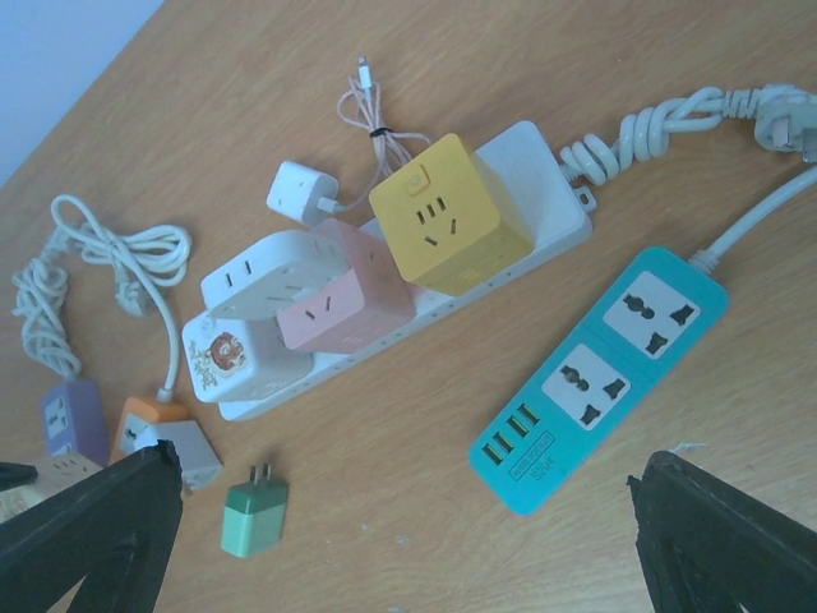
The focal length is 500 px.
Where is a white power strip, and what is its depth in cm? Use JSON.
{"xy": [554, 210], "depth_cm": 28.2}
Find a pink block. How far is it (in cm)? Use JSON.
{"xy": [367, 303], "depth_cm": 26.8}
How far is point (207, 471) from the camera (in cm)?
40.5
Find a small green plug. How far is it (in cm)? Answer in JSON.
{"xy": [257, 503], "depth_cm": 35.3}
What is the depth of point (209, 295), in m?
0.24
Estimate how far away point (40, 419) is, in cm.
56.2
